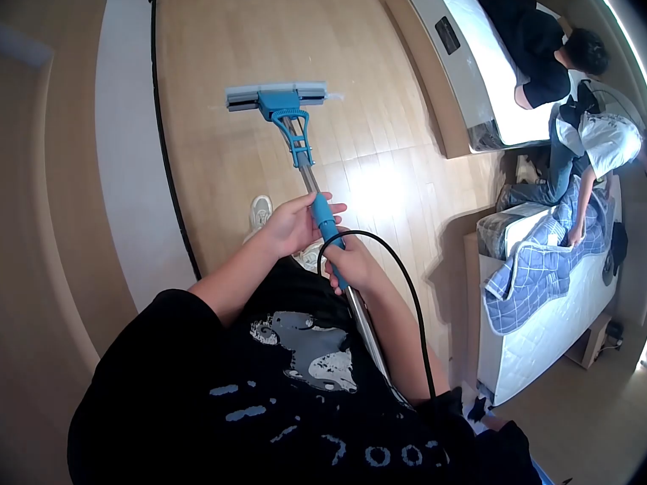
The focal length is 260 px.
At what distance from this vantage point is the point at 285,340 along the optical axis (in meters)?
0.316

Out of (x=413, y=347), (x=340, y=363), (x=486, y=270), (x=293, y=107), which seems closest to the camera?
(x=340, y=363)

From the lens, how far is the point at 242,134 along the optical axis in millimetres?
1263

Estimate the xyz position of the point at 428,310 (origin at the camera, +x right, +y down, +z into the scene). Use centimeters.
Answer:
(71.0, 45.7, 162.1)

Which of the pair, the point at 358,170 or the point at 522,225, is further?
the point at 358,170

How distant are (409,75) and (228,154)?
1202 millimetres

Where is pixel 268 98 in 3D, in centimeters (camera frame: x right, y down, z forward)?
(-13.9, -37.4, 59.3)

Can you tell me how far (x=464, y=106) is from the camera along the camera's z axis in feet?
3.530

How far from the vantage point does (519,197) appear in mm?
1369

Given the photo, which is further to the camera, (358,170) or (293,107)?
(358,170)

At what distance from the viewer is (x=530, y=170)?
1.582 meters

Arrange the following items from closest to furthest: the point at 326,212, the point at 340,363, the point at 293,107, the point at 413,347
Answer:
the point at 340,363 → the point at 413,347 → the point at 326,212 → the point at 293,107

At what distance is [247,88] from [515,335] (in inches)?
65.05

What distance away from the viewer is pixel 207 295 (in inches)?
14.04

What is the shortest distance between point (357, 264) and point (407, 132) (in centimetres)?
129.2

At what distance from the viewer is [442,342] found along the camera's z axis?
66.10 inches

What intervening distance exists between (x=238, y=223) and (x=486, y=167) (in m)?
1.668

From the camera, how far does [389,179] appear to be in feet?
4.649

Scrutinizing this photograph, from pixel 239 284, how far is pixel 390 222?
3.934ft

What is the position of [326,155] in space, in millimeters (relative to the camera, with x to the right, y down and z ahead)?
(19, -455, 1323)

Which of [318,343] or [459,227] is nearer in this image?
[318,343]

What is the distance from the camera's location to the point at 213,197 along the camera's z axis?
4.286ft

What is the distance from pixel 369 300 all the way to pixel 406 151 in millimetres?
1261
